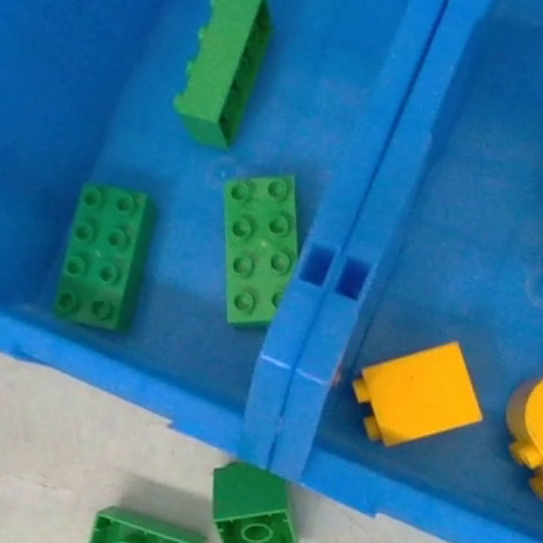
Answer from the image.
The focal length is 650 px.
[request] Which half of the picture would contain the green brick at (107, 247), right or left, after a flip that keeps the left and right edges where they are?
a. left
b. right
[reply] a
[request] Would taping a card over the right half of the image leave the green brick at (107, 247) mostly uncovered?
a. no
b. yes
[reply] b
